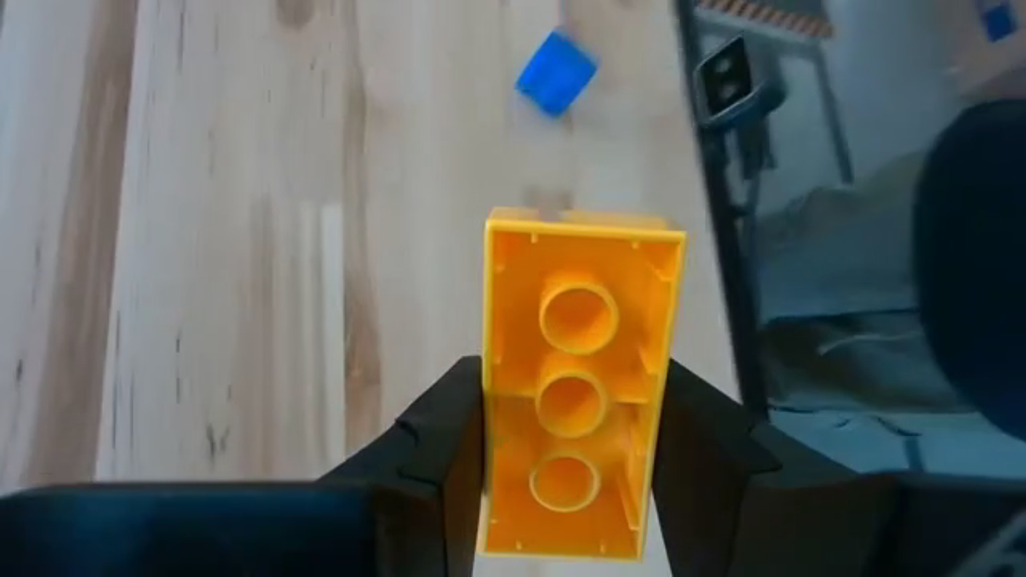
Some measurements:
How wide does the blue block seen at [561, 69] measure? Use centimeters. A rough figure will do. 3 centimeters.
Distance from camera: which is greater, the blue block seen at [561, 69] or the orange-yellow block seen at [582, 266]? The blue block.
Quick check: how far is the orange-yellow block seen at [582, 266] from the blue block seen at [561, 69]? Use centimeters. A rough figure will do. 22 centimeters.
